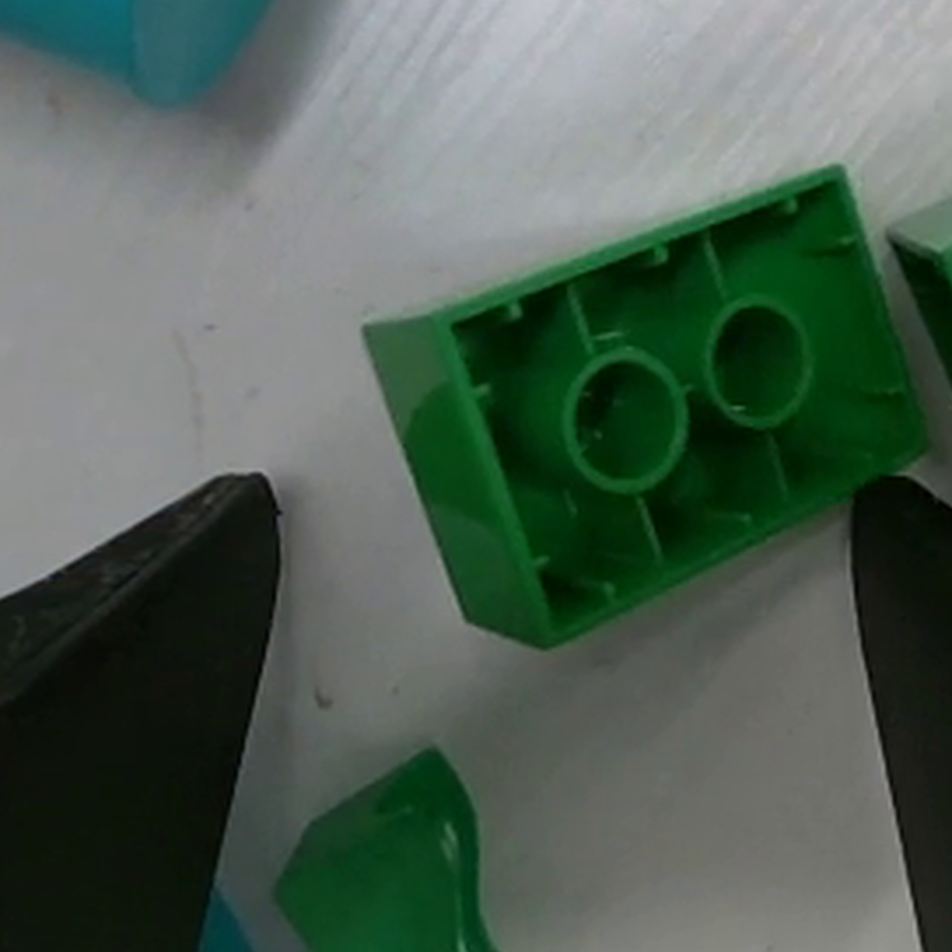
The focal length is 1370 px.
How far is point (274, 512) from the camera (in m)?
0.153
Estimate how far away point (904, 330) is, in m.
0.146
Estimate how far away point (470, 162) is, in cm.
14.7
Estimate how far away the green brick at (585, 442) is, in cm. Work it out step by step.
Actual size ≈ 5.0 cm
Opposite edges: (420, 500), (893, 336)
Apparent size = √((893 - 420)² + (500 - 336)²) = 501 px
Depth = focal length × actual size / apparent size = 1370 × 5.0 / 501 = 13.7 cm
